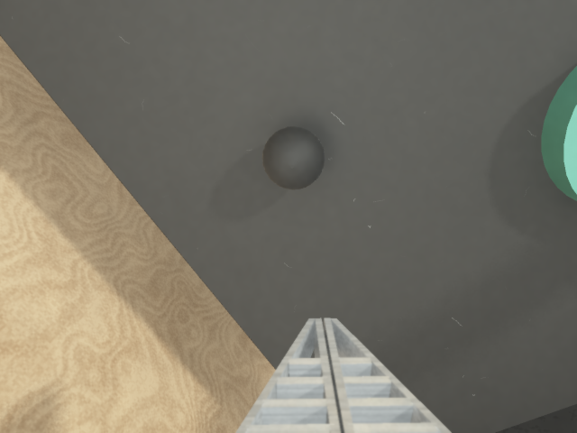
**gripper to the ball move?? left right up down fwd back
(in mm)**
5 millimeters to the left; 12 millimeters up; 132 millimeters forward

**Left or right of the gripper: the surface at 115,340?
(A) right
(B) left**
(B)

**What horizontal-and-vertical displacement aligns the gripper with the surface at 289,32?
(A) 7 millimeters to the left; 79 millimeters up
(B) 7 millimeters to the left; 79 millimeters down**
(A)

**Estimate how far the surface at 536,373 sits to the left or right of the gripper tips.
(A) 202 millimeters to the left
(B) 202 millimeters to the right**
(B)

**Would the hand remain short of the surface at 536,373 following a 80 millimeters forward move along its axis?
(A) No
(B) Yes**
(B)

